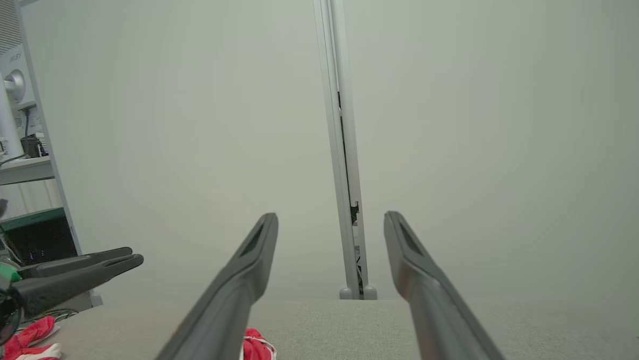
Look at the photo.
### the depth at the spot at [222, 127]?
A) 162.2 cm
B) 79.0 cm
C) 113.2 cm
B

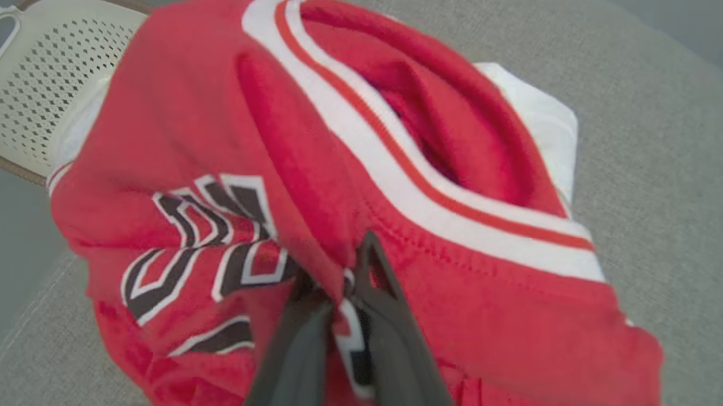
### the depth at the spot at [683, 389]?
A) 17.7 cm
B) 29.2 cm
A

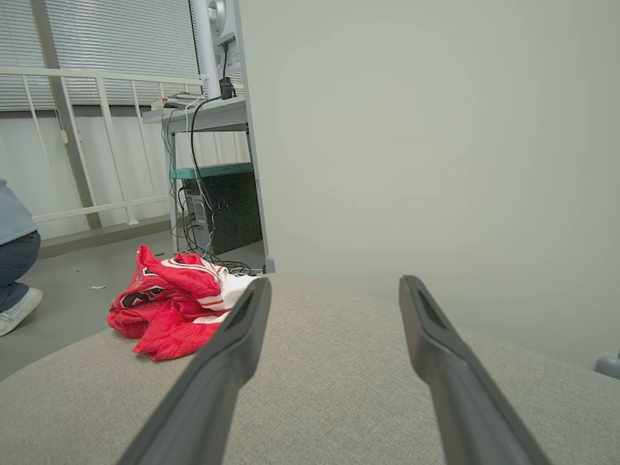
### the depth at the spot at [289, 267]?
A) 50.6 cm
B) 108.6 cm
B

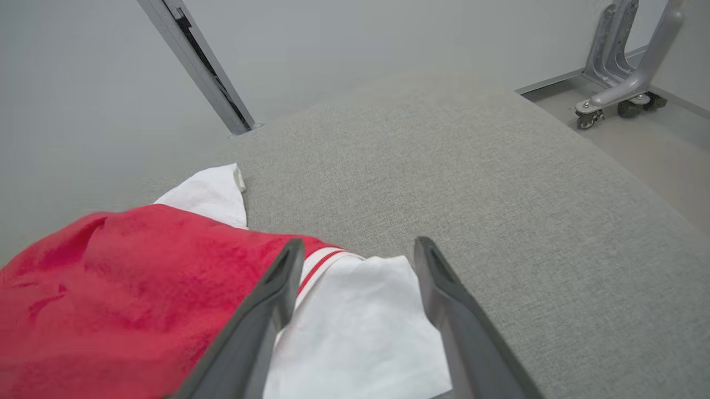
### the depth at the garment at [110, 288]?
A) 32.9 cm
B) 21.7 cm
B

